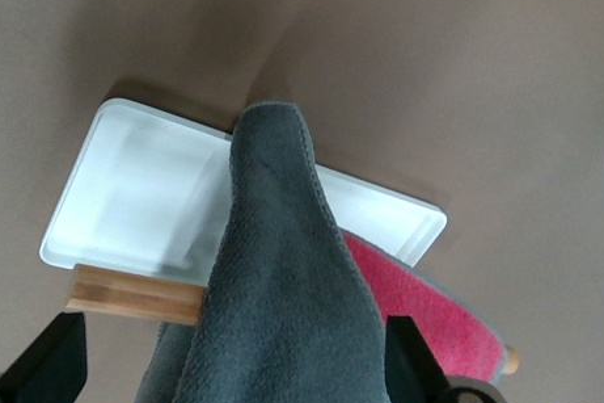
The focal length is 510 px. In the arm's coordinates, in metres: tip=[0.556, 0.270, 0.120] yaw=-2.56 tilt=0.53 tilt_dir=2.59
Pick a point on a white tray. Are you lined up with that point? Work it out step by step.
White tray: pixel (155, 201)
Going straight down, the gripper lands at: (191, 128)
Error right in the image ≈ -0.024 m
Error up in the image ≈ -0.043 m
Image right, in the arm's axes = (cos(yaw), sin(yaw)) = (cos(-2.56), sin(-2.56)) = (-0.836, -0.549)
Image up, in the arm's axes = (-sin(yaw), cos(yaw)) = (0.549, -0.836)
Move = error right × image right + error up × image up = -0.024 × (-0.836, -0.549) + (-0.043) × (0.549, -0.836) = (-0.004, 0.049) m
Goal = tip + move = (0.556, 0.270) + (-0.004, 0.049) = (0.552, 0.319) m
Length of the move = √((-0.004)² + 0.049²) = 0.049 m
Lined up (within 0.02 m)? 0.049 ≥ 0.02, so no
